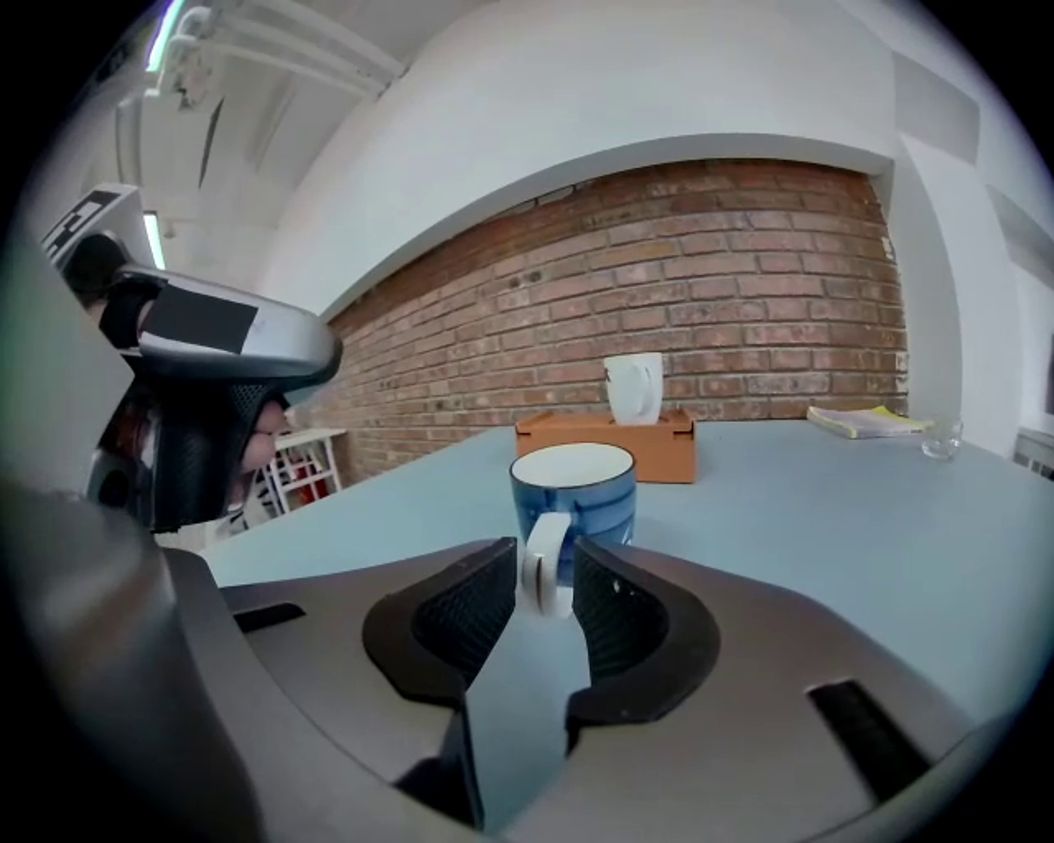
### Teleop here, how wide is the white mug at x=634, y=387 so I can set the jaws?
0.069 m

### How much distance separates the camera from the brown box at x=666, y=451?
0.270 m

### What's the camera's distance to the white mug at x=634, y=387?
0.283 m

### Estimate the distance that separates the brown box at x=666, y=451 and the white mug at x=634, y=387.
0.084 m

